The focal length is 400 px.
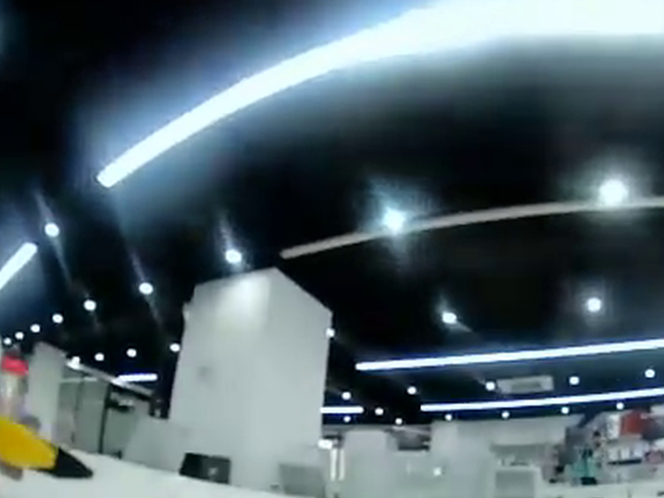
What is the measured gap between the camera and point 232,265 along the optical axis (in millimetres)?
3883

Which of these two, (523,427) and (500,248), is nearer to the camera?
(500,248)

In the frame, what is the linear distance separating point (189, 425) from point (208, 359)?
611 mm

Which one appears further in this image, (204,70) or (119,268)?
(119,268)

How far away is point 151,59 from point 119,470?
2.267 meters

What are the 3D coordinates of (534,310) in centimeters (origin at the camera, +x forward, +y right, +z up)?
(417.2, 235.8, -65.9)

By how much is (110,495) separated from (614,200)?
341.9 centimetres

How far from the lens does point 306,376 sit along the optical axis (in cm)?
360.5

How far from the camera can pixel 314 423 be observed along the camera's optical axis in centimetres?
348.0

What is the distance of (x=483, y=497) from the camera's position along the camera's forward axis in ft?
2.707

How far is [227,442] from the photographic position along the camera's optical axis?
2.772m

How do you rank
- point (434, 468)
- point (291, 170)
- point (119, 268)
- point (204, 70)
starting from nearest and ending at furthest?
point (434, 468) < point (204, 70) < point (291, 170) < point (119, 268)

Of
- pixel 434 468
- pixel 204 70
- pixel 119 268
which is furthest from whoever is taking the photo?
pixel 119 268

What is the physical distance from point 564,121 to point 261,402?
308.2 cm

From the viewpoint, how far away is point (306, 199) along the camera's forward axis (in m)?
3.241

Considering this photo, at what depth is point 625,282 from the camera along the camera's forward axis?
351.9cm

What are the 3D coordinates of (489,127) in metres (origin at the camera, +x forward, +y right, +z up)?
(2.468, 1.015, 0.868)

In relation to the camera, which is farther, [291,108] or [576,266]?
[576,266]

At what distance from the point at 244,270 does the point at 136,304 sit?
72.65 inches

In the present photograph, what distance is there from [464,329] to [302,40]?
12.686ft

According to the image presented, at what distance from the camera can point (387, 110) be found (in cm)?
250.9

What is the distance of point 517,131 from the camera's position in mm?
2438

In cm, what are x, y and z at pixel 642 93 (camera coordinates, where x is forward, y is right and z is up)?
(189.3, 191.8, 117.8)
